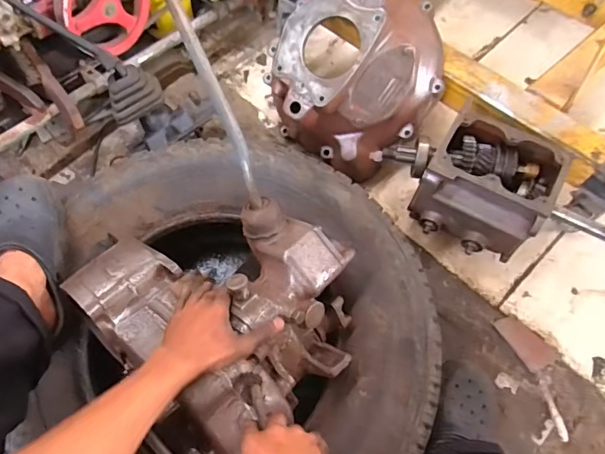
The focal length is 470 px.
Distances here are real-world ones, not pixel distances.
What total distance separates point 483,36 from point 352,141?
55.1 centimetres

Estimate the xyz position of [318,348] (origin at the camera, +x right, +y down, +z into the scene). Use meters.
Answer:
(0.020, 0.171, 0.653)

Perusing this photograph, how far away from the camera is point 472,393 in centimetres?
77.9

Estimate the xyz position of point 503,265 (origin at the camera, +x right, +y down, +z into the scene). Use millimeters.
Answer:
(389, 78, 954)

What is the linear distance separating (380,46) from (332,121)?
0.167m

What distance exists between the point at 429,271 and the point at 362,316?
0.854 ft

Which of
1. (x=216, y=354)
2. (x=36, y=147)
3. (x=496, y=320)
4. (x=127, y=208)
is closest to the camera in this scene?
(x=216, y=354)

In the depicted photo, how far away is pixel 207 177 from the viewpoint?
815 millimetres

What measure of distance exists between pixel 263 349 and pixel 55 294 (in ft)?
1.062

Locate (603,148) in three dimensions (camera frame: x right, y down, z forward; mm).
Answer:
(529, -136, 895)

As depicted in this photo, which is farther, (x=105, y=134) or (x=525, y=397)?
(x=105, y=134)

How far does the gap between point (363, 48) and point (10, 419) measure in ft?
2.508

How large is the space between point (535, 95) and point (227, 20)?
2.384ft

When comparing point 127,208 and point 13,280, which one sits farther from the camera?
point 127,208

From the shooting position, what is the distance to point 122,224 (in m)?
0.788

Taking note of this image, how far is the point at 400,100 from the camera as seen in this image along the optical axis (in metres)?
0.907

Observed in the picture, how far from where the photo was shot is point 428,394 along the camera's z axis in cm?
67.4

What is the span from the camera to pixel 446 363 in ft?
2.616

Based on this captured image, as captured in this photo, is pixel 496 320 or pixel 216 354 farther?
pixel 496 320

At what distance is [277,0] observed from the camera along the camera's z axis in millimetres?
1180

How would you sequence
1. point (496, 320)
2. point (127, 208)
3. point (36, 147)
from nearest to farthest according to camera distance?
point (127, 208)
point (496, 320)
point (36, 147)

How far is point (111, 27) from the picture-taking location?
3.113ft

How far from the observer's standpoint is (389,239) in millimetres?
761
